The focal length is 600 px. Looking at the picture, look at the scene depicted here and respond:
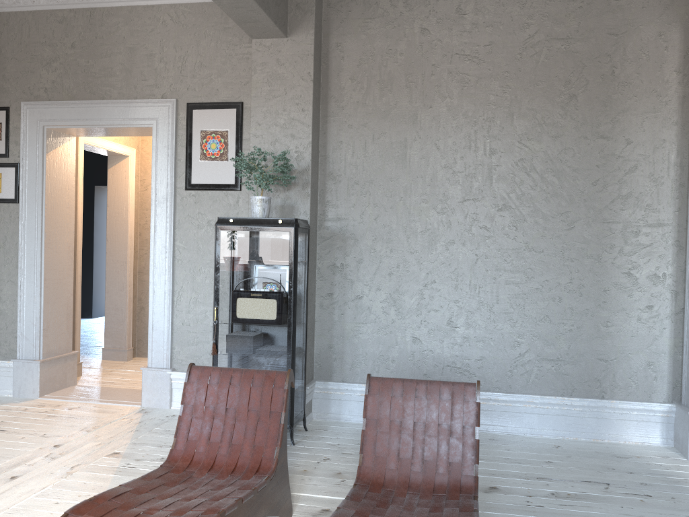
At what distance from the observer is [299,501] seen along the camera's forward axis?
300cm

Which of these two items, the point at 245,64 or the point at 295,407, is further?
the point at 245,64

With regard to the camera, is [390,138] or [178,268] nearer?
[390,138]

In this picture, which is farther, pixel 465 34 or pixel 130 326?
pixel 130 326

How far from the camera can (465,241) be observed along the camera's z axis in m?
4.26

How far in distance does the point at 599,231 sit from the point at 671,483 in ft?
5.38

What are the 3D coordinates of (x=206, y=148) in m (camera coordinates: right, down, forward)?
(-1.26, -0.85, 4.58)

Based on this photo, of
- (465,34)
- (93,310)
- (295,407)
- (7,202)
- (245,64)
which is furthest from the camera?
(93,310)

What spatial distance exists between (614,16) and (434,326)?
2.47 metres

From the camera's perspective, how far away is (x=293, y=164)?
427 cm

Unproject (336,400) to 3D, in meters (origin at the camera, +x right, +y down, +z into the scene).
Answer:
(-0.25, 1.05, 4.42)

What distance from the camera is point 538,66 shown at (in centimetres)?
416

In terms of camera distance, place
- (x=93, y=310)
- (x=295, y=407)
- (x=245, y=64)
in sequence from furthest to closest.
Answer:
(x=93, y=310) > (x=245, y=64) > (x=295, y=407)

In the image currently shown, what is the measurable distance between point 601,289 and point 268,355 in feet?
7.57

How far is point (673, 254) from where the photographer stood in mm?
4030

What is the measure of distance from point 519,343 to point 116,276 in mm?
4414

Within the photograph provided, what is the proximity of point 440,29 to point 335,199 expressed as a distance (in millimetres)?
1431

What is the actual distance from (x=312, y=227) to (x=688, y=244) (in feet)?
8.36

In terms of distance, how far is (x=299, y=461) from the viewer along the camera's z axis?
3.56m

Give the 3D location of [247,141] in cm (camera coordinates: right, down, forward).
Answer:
(-94, -89, 454)

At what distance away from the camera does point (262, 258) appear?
3876 millimetres

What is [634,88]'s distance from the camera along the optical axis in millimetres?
4060

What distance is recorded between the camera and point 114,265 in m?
6.44
